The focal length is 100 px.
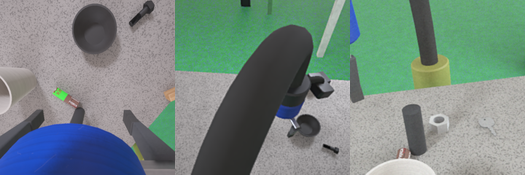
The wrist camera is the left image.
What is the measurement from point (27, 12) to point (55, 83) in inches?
6.47

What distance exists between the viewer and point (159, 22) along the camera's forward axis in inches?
8.14

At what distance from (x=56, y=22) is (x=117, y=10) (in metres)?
0.130

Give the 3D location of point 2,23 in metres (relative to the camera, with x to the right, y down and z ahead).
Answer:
(-0.189, -0.144, 0.235)

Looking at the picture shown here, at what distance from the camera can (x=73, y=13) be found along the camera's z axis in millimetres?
217

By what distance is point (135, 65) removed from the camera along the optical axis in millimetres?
235

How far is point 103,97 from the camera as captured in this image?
10.39 inches

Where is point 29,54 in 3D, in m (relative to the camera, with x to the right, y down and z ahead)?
(-0.140, -0.080, 0.249)

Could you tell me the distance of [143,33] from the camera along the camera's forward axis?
215mm

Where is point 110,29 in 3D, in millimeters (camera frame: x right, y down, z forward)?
(48, -116, 205)

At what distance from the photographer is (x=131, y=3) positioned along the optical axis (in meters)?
0.202

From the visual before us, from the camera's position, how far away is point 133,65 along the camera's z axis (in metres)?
0.235

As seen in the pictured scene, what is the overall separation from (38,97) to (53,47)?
13.8 centimetres

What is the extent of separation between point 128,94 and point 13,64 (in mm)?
302

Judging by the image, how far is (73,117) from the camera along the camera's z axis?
0.233 meters

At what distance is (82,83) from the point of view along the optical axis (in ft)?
0.847

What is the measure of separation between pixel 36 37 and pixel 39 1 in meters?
0.069
